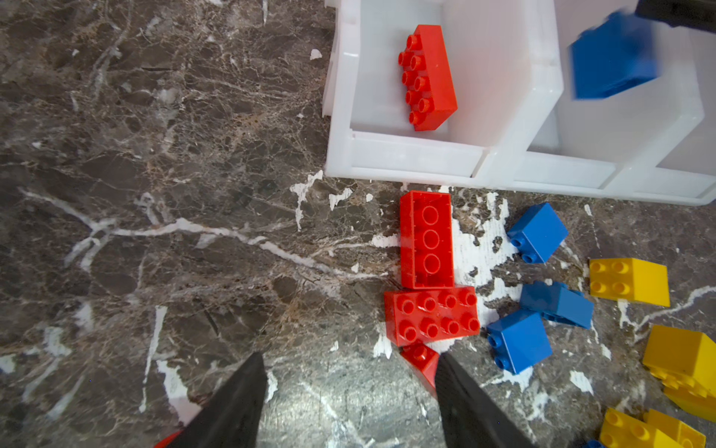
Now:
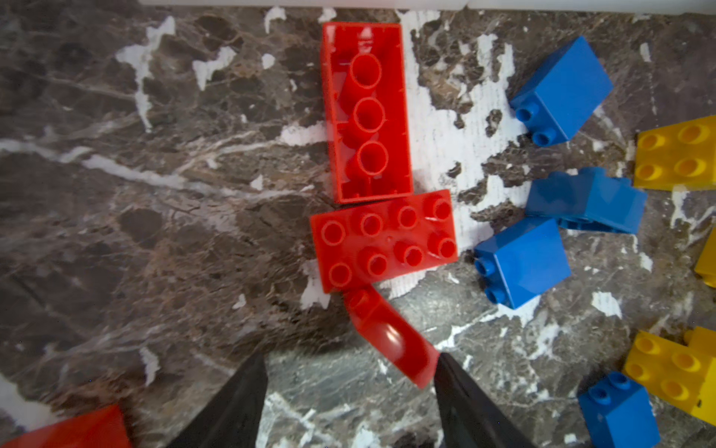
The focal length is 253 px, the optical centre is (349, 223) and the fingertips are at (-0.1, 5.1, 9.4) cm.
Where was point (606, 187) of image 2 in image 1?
[568, 296]
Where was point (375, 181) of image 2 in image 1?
[429, 276]
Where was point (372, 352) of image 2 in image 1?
[417, 397]
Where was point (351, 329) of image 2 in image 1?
[405, 376]
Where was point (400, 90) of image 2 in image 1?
[448, 227]
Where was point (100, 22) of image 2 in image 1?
[285, 171]
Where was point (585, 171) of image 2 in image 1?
[555, 284]
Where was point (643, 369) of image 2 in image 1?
[612, 438]
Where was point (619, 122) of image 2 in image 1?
[576, 251]
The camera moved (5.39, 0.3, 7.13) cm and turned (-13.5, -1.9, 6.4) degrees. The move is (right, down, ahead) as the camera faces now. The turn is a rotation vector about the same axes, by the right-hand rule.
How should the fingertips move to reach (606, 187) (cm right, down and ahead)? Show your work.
In image 1: (568, 296)
Lens distortion: small
With the camera's turn undone = (568, 296) rotated by (13.5, 1.9, -6.4) degrees = (580, 211)
Shift in x = 580 − 606 = -26 px
Pixels from centre = 580 − 349 = 231 px
Depth = (focal length × move right − pixels from centre × move ahead) ÷ shift = (253 × 5.39 − 231 × 7.13) ÷ (-26) = (1363.67 − 1647.03) ÷ (-26) = -283.36 ÷ (-26) = 10.9 cm
Right of the camera ≈ 11.2 cm
Down from the camera ≈ -1.5 cm
From the fingertips = (right, down, depth) − fingertips = (11.2, -1.5, 10.9) − (-0.1, 5.1, 9.4) = (11.3, -6.6, 1.5) cm
Would closing now pinch that exact spot? no
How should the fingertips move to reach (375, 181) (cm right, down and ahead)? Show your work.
In image 1: (429, 276)
Lens distortion: small
With the camera's turn undone = (429, 276) rotated by (13.5, 1.9, -6.4) degrees = (439, 206)
Shift in x = 439 − 375 = 64 px
Pixels from centre = 439 − 349 = 90 px
Depth = (focal length × move right − pixels from centre × move ahead) ÷ shift = (253 × 5.39 − 90 × 7.13) ÷ 64 = (1363.67 − 641.7) ÷ 64 = 721.97 ÷ 64 = 11.3 cm
Right of the camera ≈ 1.2 cm
Down from the camera ≈ -1.7 cm
From the fingertips = (right, down, depth) − fingertips = (1.2, -1.7, 11.3) − (-0.1, 5.1, 9.4) = (1.3, -6.8, 1.9) cm
Would closing now pinch that exact spot? no
